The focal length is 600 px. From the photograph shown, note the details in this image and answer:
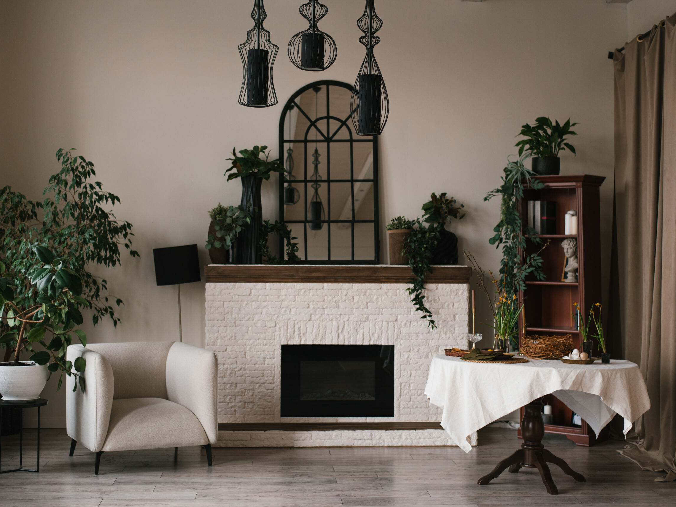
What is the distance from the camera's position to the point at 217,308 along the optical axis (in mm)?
4258

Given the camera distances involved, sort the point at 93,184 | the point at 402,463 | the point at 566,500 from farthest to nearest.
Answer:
1. the point at 93,184
2. the point at 402,463
3. the point at 566,500

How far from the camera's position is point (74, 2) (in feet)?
15.1

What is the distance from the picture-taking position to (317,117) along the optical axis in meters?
4.68

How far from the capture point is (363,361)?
4.37 metres

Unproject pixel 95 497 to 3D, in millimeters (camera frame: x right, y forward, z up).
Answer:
(-1275, 3151, -1281)

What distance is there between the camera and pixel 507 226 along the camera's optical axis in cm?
432

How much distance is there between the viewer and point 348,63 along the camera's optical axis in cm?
469

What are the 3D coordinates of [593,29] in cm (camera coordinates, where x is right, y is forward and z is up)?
(203, 474, 178)

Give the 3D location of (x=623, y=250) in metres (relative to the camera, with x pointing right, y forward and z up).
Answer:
(2.22, 4.63, 0.02)

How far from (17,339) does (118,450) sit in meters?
0.98

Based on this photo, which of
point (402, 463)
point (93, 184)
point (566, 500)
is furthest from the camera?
point (93, 184)

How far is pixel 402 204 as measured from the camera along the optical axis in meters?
4.69

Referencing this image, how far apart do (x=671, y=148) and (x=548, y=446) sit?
214cm

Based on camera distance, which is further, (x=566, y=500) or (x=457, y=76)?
(x=457, y=76)

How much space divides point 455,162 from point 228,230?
185cm

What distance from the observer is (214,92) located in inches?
184

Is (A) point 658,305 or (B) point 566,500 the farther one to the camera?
(A) point 658,305

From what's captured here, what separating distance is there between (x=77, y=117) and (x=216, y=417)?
2.58 m

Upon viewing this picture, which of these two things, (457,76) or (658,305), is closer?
(658,305)

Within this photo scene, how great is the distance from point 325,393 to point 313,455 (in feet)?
1.67

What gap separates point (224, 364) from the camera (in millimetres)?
4273

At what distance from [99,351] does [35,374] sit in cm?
45
